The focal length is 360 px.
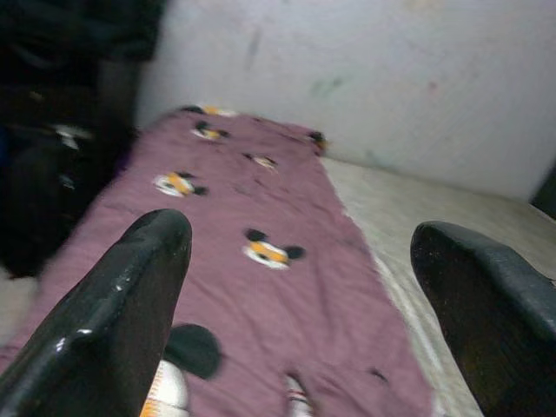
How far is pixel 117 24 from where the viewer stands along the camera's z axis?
0.89 metres

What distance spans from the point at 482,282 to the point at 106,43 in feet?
3.41

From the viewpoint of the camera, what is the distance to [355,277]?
0.73 meters

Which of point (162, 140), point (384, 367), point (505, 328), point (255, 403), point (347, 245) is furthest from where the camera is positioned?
point (162, 140)

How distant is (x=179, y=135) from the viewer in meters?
1.12

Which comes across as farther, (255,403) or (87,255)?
(87,255)

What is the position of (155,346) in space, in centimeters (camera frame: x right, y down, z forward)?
(-2.7, 3.0, 7.8)

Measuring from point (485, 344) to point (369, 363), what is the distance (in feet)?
1.68

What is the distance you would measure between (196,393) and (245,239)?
369 millimetres

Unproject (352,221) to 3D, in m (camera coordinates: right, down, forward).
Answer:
(0.193, 0.032, 0.949)

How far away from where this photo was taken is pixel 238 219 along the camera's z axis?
81.2 cm

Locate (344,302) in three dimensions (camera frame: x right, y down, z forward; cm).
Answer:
(11.7, 17.0, 64.3)

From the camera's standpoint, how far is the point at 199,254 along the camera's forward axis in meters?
0.67

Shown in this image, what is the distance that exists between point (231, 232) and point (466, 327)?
70.0 centimetres

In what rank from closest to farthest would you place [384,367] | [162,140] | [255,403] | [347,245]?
1. [255,403]
2. [384,367]
3. [347,245]
4. [162,140]

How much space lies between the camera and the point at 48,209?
93.3 centimetres

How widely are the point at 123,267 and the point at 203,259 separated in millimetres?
609

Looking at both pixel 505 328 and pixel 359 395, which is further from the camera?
pixel 359 395

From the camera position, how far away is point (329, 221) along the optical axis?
911 millimetres

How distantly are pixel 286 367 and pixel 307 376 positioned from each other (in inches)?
1.61

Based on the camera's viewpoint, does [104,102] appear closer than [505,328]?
No

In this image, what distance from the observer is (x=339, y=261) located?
760 millimetres

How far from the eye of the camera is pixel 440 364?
23.76 inches
